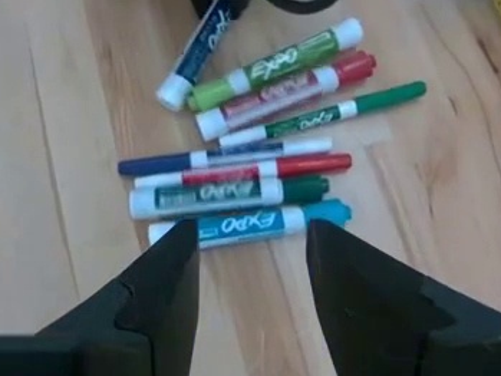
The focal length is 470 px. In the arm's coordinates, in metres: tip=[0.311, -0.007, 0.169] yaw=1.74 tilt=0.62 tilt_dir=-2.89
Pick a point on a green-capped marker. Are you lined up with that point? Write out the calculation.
Green-capped marker: at (371, 102)
Going straight down, the gripper lands at: (243, 259)
Offset right in the picture: about 0.082 m
Offset up in the picture: about 0.096 m
Picture right, in the arm's axes = (cos(yaw), sin(yaw)) = (cos(1.74), sin(1.74)) = (-0.168, 0.986)
Picture up, in the arm's axes = (-sin(yaw), cos(yaw)) = (-0.986, -0.168)
Move = offset right * picture right + offset up * picture up = 0.082 * (-0.168, 0.986) + 0.096 * (-0.986, -0.168) = (-0.108, 0.065) m
Goal = tip + move = (0.311, -0.007) + (-0.108, 0.065) = (0.203, 0.058) m
Distance to move = sqrt((-0.108)^2 + 0.065^2) = 0.126 m
Lined up (within 0.02 m)? 0.126 >= 0.02, so no
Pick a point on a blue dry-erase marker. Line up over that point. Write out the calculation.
Blue dry-erase marker: at (269, 223)
Going straight down, the gripper lands at: (243, 259)
Offset right in the picture: about 0.015 m
Offset up in the picture: about 0.021 m
Picture right, in the arm's axes = (cos(yaw), sin(yaw)) = (cos(1.74), sin(1.74)) = (-0.168, 0.986)
Picture up, in the arm's axes = (-sin(yaw), cos(yaw)) = (-0.986, -0.168)
Move = offset right * picture right + offset up * picture up = 0.015 * (-0.168, 0.986) + 0.021 * (-0.986, -0.168) = (-0.023, 0.011) m
Goal = tip + move = (0.311, -0.007) + (-0.023, 0.011) = (0.288, 0.004) m
Distance to move = sqrt((-0.023)^2 + 0.011^2) = 0.025 m
Lined up before moving (within 0.02 m)? 0.025 >= 0.02, so no
